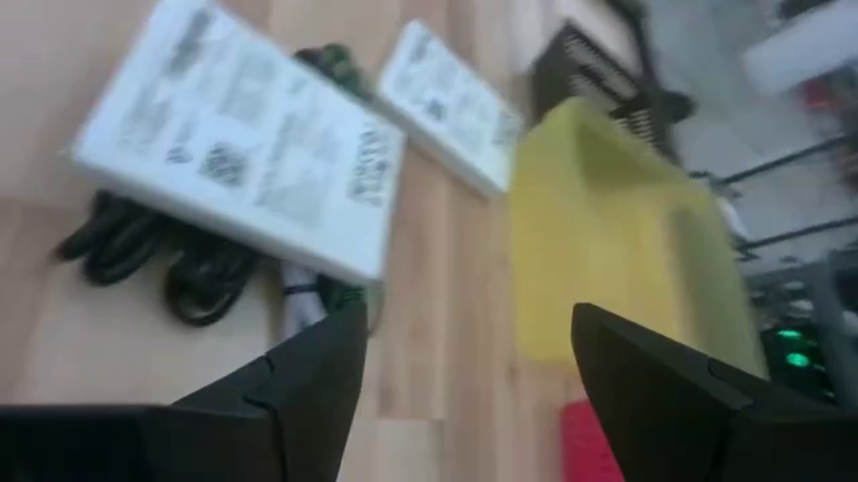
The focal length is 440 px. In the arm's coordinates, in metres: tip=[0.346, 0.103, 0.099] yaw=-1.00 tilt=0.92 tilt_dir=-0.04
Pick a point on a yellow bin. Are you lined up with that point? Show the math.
Yellow bin: at (621, 241)
Going straight down, the gripper lands at: (293, 355)
Gap right in the image: about 0.318 m
Gap up in the image: about 0.131 m
Image right, in the arm's axes = (cos(yaw), sin(yaw)) = (cos(-1.00), sin(-1.00)) = (0.540, -0.841)
Image up, in the arm's axes = (-sin(yaw), cos(yaw)) = (0.841, 0.540)
Move = gap right * image right + gap up * image up = 0.318 * (0.540, -0.841) + 0.131 * (0.841, 0.540) = (0.282, -0.197) m
New position = tip + move = (0.346, 0.103) + (0.282, -0.197) = (0.628, -0.094) m
Distance to move = sqrt(0.282^2 + (-0.197)^2) = 0.344 m
Lined up (within 0.02 m)? 0.344 >= 0.02, so no
